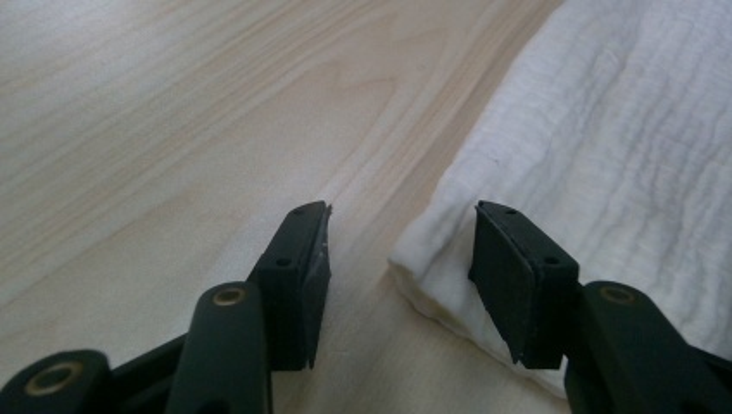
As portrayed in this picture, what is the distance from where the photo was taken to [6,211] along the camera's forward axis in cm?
10.4

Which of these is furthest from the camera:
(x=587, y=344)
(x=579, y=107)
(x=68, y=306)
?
(x=579, y=107)

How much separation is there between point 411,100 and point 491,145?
36 millimetres

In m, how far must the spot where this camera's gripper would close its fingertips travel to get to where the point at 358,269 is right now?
0.017

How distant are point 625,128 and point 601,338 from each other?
13.0 centimetres

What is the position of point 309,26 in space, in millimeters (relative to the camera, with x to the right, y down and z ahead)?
(-23, -74, 153)

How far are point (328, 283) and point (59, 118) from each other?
0.328 feet

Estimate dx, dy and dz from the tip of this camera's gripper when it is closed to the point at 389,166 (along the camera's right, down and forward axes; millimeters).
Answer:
(-1, -22, 20)

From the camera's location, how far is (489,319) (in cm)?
10.8

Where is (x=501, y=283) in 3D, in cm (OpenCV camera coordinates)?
(2.9, 1.7, 8.1)

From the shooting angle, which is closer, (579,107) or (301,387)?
(301,387)

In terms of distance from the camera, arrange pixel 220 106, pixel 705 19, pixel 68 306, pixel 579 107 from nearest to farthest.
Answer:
1. pixel 68 306
2. pixel 220 106
3. pixel 579 107
4. pixel 705 19

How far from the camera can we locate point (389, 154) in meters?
0.135

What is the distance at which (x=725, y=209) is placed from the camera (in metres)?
0.148

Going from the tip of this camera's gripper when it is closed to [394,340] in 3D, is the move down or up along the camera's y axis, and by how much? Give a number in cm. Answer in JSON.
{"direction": "down", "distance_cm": 3.2}

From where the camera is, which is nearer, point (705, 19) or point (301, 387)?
point (301, 387)

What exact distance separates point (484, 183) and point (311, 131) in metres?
0.062

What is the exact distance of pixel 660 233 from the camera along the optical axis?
13.5cm

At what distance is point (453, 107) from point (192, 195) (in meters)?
0.102

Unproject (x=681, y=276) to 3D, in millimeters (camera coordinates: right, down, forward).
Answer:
(109, 24, 129)

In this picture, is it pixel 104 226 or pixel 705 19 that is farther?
pixel 705 19

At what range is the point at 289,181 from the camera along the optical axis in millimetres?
124

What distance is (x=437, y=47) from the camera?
163 millimetres

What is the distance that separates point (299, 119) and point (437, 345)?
88 mm

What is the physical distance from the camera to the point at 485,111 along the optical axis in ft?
0.481

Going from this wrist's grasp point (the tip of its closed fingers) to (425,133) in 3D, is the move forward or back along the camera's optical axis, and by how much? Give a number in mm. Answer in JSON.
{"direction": "forward", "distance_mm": 29}

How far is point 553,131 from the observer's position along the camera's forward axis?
0.142m
